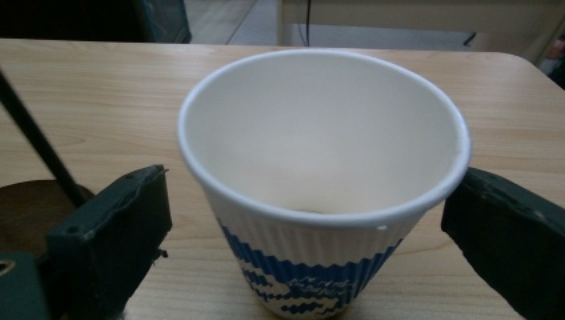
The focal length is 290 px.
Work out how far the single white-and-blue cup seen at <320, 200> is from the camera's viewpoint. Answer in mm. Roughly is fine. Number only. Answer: 153
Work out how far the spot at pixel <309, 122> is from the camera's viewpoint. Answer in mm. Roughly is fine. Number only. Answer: 129
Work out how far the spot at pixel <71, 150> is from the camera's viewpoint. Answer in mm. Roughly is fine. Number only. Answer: 209
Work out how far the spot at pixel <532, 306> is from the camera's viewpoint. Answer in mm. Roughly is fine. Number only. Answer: 63
